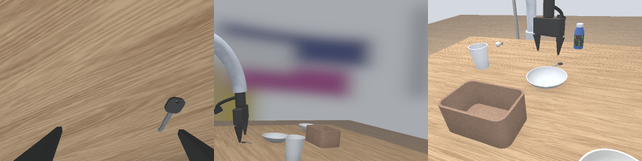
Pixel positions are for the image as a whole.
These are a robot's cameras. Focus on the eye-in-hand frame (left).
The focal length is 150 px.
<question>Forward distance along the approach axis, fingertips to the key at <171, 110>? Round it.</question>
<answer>Roughly 4 centimeters</answer>
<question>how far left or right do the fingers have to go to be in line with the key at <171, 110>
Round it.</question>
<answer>Right by 6 centimeters</answer>
